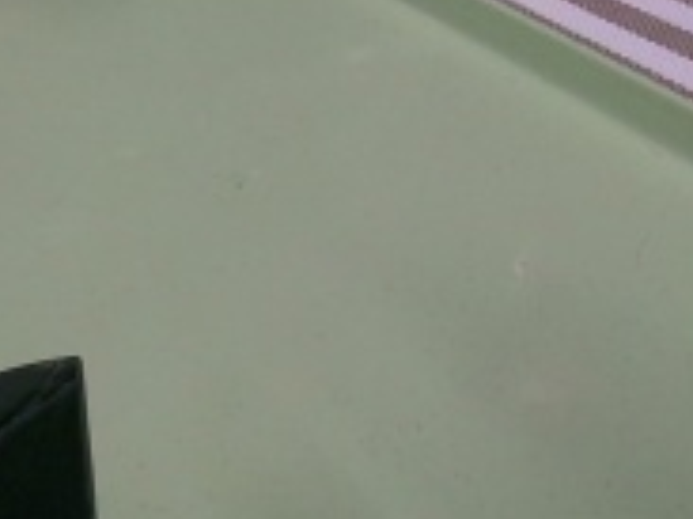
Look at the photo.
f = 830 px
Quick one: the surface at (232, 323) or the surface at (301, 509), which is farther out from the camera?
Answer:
The more distant is the surface at (232, 323).
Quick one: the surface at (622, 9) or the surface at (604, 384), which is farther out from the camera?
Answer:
The more distant is the surface at (622, 9).
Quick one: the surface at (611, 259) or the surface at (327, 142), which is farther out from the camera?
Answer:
The more distant is the surface at (327, 142).
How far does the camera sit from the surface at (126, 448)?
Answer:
About 6.8 inches from the camera.
